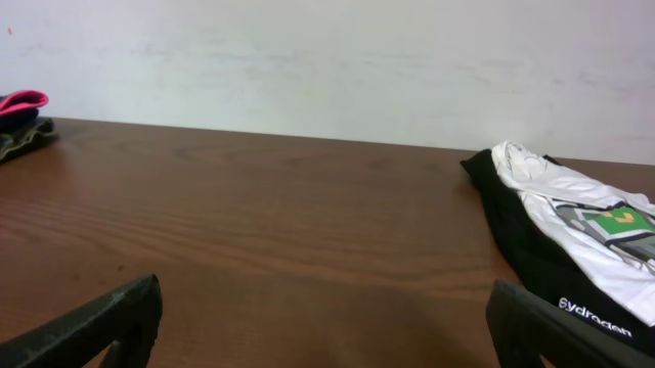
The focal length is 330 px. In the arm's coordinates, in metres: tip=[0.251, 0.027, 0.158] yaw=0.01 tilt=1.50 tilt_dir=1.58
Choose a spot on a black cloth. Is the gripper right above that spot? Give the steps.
Black cloth: at (549, 272)
Going straight down, the gripper lands: below the picture
Error right in the picture ≈ 0.211 m
Error up in the picture ≈ 0.171 m
Picture right, in the arm's axes = (cos(yaw), sin(yaw)) = (cos(0.01), sin(0.01)) = (1.000, 0.010)
Picture up, in the arm's axes = (-sin(yaw), cos(yaw)) = (-0.010, 1.000)
Move = error right × picture right + error up × picture up = 0.211 × (1.000, 0.010) + 0.171 × (-0.010, 1.000) = (0.209, 0.173) m
Target = tip + move = (0.251, 0.027) + (0.209, 0.173) = (0.460, 0.200) m
Length of the move = √(0.209² + 0.173²) = 0.271 m
Lined up (within 0.02 m)? 0.271 ≥ 0.02, so no
